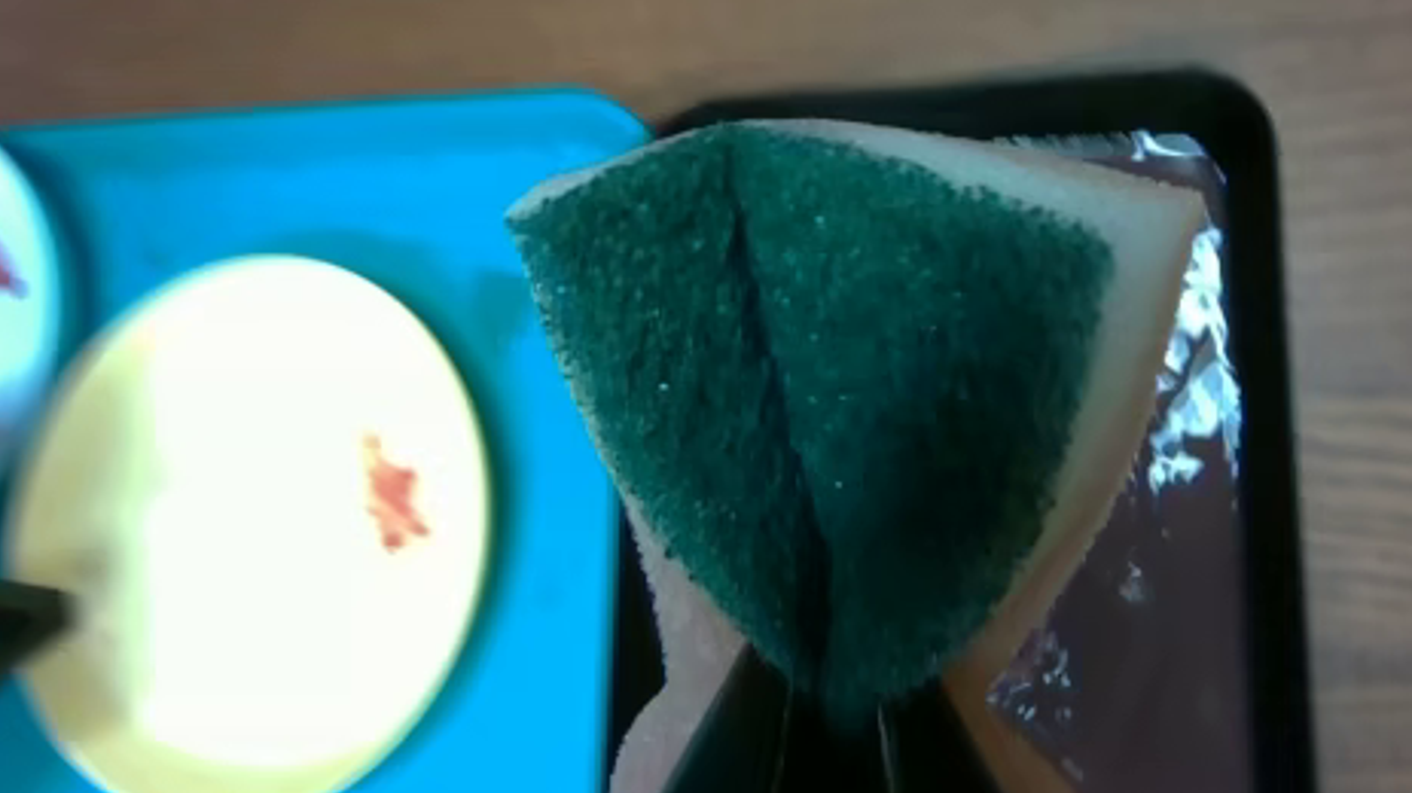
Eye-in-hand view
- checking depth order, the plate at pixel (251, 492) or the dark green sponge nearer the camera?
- the dark green sponge
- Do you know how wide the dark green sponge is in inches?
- 1.8 inches
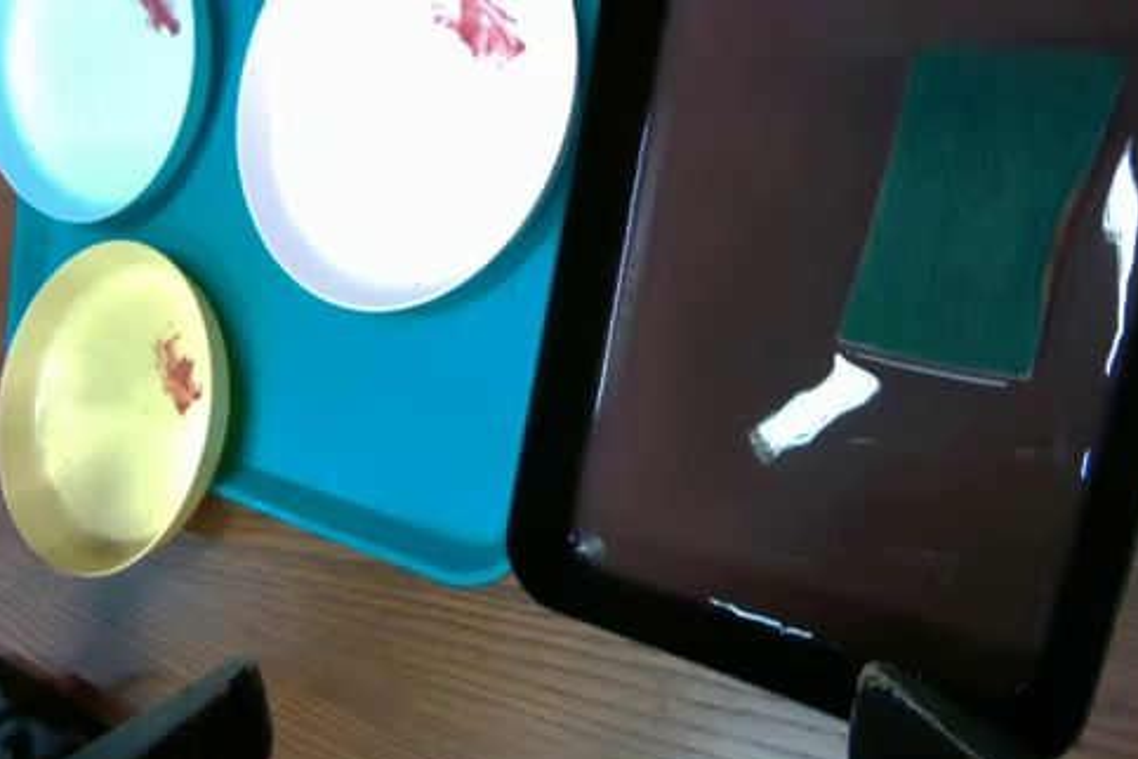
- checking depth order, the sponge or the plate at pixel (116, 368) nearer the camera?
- the sponge
